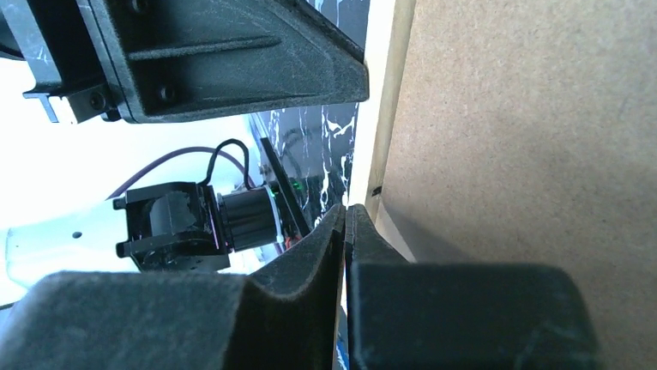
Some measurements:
Is the board at <558, 130> within a radius of 0.2 metres around the gripper fingertips?
(A) No
(B) Yes
Answer:
B
